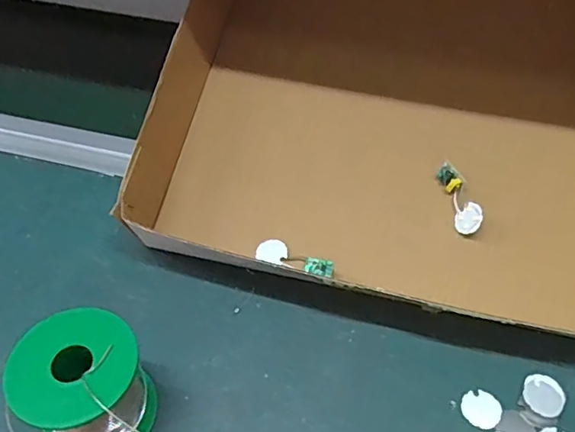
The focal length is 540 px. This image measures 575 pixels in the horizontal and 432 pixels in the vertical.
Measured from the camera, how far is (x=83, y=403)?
28.1 cm

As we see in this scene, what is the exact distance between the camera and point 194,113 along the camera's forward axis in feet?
1.554

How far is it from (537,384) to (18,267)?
15.29 inches

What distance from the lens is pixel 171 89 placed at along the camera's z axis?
17.16 inches

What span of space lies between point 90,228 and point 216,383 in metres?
0.174

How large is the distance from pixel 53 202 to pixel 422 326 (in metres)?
0.318

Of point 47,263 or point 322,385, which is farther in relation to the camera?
point 47,263

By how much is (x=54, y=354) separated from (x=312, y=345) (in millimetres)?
170

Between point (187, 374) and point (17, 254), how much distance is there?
0.580 feet

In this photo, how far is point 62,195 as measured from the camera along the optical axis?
0.464m

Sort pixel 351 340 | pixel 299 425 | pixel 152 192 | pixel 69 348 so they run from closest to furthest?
pixel 69 348 → pixel 299 425 → pixel 351 340 → pixel 152 192

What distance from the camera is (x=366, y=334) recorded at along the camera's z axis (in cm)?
38.7

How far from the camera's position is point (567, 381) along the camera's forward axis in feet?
1.185

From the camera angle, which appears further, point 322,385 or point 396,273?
point 396,273

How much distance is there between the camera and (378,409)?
35.2 centimetres

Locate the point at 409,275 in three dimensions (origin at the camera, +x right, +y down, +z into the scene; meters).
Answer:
(0.095, 0.047, 0.418)

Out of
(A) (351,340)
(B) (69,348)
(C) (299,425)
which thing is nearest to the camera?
(B) (69,348)

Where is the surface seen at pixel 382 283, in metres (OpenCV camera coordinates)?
(0.074, 0.053, 0.418)

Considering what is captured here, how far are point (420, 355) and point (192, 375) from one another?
0.158m

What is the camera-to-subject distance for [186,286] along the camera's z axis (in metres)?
0.413

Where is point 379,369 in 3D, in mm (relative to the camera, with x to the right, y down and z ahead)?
(63, 106, 370)

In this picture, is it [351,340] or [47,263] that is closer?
[351,340]

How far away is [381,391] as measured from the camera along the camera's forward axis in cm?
36.0
